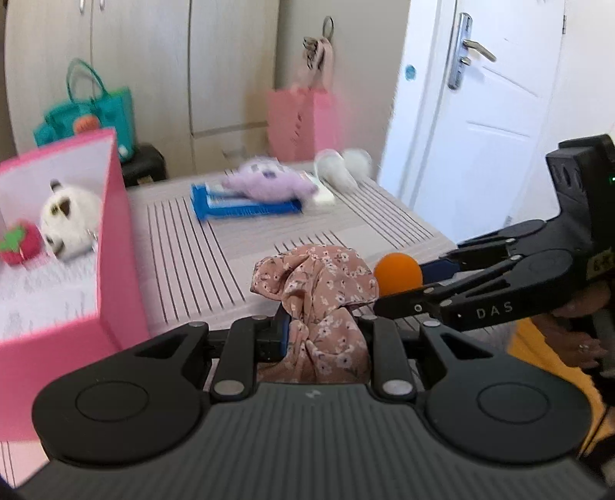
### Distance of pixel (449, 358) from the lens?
Approximately 0.072 meters.

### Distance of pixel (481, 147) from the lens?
Approximately 0.796 meters.

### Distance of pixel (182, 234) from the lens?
Approximately 0.299 meters.

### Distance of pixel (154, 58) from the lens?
Approximately 0.723 meters.

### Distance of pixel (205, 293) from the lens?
Approximately 0.240 meters.

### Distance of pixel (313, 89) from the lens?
Approximately 0.781 meters.

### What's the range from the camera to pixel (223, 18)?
Approximately 0.766 meters.

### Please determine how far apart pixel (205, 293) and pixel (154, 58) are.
Approximately 0.921 meters.

